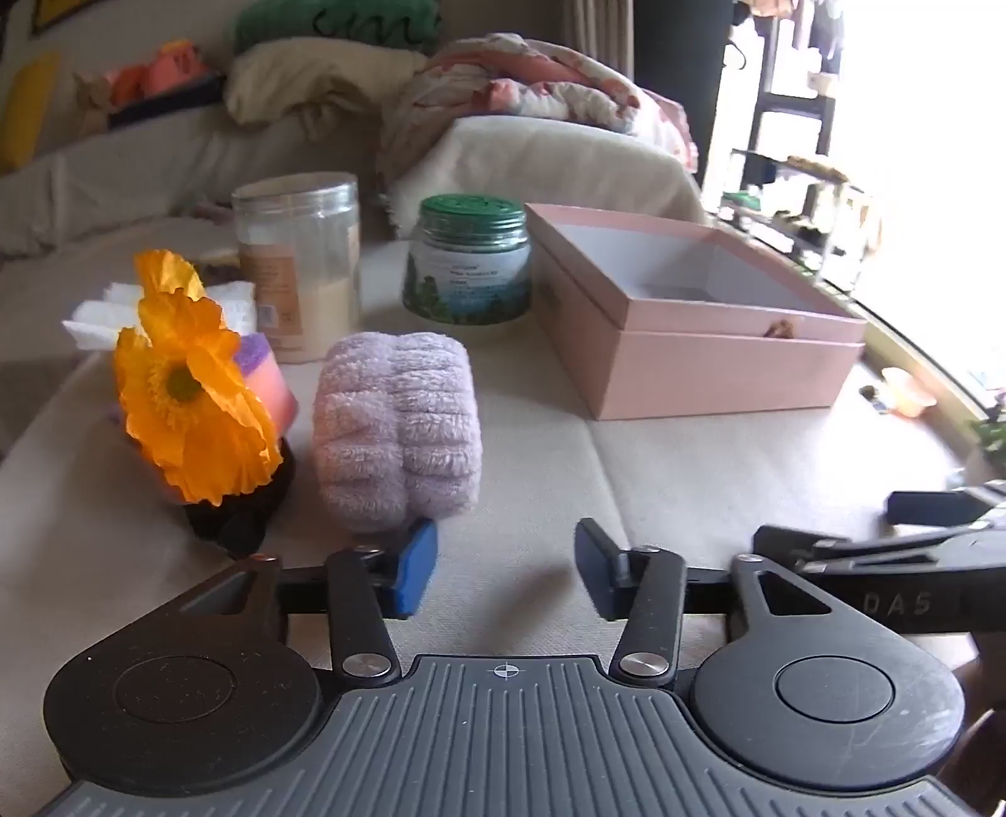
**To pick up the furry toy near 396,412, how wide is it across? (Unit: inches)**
approx. 2.1 in

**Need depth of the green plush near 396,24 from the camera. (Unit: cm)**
approx. 69.3 cm

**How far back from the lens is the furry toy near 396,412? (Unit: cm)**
approx. 14.1 cm

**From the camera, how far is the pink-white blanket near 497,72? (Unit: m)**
approx. 0.550 m

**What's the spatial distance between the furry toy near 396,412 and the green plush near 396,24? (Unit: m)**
approx. 0.988 m

